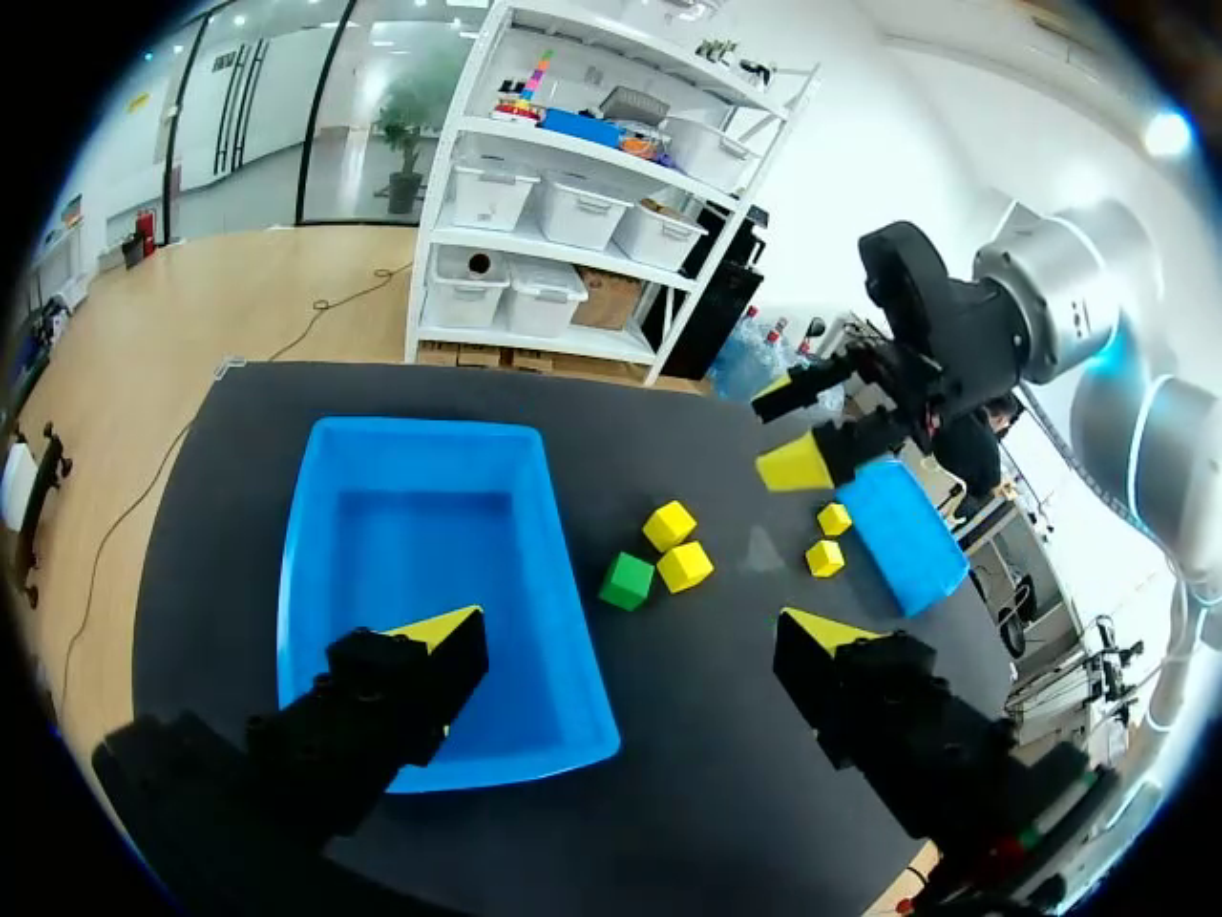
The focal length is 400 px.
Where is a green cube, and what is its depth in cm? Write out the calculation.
Location: (625, 587)
Opposite edges: (617, 607), (639, 558)
Apparent size = sqrt((639 - 617)**2 + (607 - 558)**2) = 54 px
Physical size ~ 4.2 cm
Distance from the camera = focal length * physical size / apparent size = 400 * 4.2 / 54 = 31.1 cm
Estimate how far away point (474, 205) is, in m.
1.073
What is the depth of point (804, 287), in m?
2.331
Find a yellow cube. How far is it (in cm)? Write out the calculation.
Location: (684, 564)
Opposite edges: (663, 580), (703, 554)
Apparent size = sqrt((703 - 663)**2 + (580 - 554)**2) = 48 px
Physical size ~ 4.0 cm
Distance from the camera = focal length * physical size / apparent size = 400 * 4.0 / 48 = 33.3 cm
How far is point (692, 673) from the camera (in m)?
0.283
